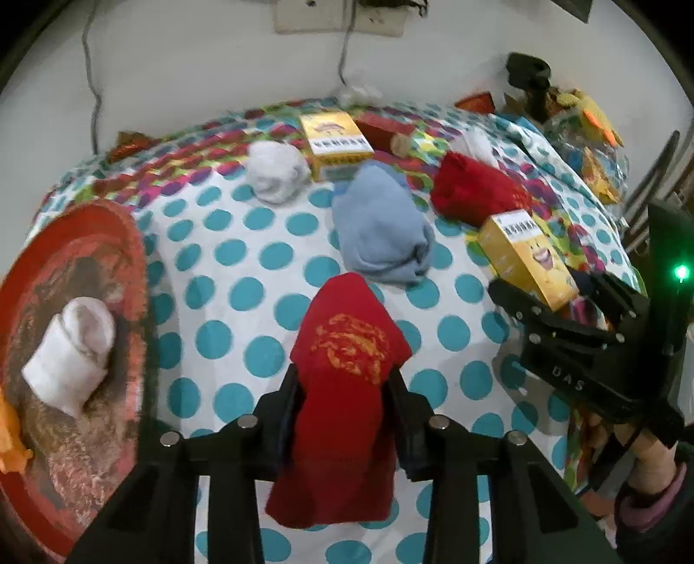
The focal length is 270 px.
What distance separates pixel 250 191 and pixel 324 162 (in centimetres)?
6.8

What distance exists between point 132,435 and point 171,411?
0.043m

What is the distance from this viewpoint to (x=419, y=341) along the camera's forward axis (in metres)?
0.157

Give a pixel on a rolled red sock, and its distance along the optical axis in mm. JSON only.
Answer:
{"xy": [347, 369], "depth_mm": 95}

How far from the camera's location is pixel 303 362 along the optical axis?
0.333ft

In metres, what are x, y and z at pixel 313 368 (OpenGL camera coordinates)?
(-0.011, -0.026, -0.097)

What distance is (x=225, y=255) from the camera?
0.576 feet

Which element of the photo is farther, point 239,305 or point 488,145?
point 488,145

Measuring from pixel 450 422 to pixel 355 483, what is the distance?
0.040m

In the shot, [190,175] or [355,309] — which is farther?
[190,175]

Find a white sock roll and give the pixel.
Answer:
(72, 352)

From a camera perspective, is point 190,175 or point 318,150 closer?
point 318,150

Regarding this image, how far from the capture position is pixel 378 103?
0.958 ft

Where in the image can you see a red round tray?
(109, 243)

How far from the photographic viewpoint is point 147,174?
21.8 cm

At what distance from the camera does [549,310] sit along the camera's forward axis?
126 mm

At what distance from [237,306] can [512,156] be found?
0.393 metres

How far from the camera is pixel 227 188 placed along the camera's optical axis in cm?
20.7

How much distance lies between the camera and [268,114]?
0.275m

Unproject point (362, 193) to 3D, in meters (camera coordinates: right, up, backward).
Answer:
(0.013, 0.070, -0.165)
